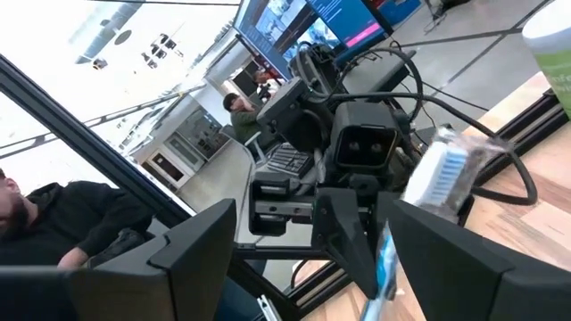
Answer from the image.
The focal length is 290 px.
1. depth from camera for point (482, 89)
(in meters)
2.29
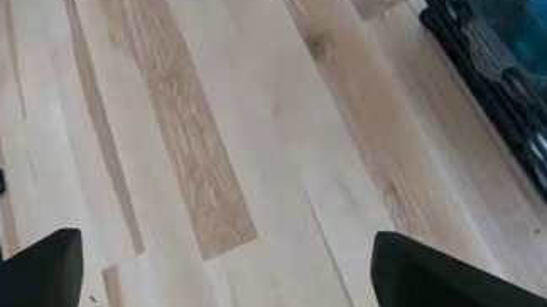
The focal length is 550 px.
2. depth from camera for point (530, 267)
(in meters)
0.35
